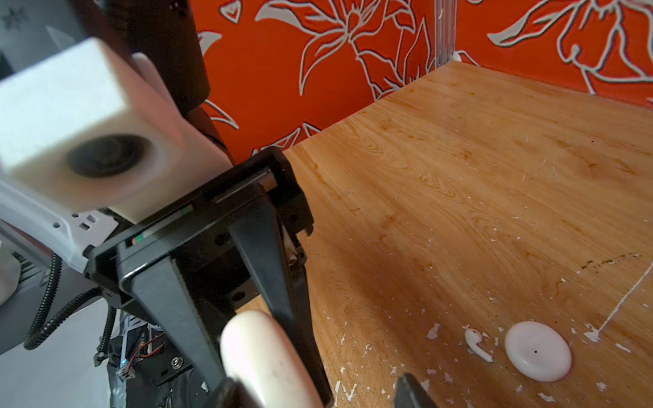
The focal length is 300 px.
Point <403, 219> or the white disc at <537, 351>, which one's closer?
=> the white disc at <537, 351>
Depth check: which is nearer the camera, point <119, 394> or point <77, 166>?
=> point <77, 166>
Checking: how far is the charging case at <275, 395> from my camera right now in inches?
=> around 3.5 in
